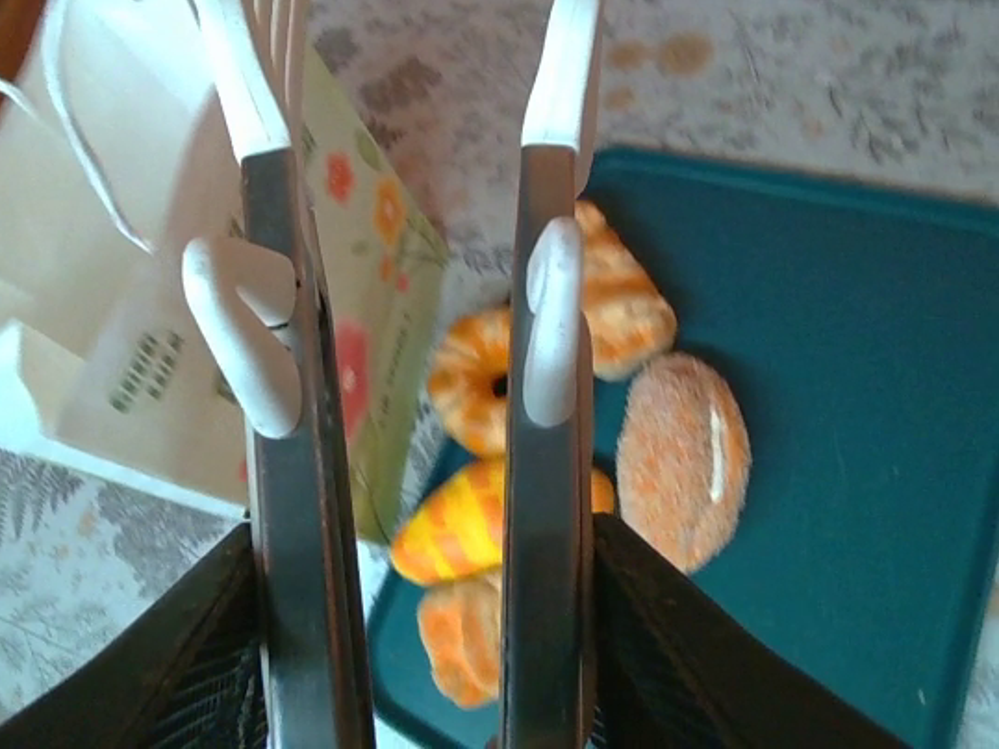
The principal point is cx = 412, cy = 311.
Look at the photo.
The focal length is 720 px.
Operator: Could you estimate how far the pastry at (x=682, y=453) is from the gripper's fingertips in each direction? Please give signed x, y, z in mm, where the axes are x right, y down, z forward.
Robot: 128, 36, 250
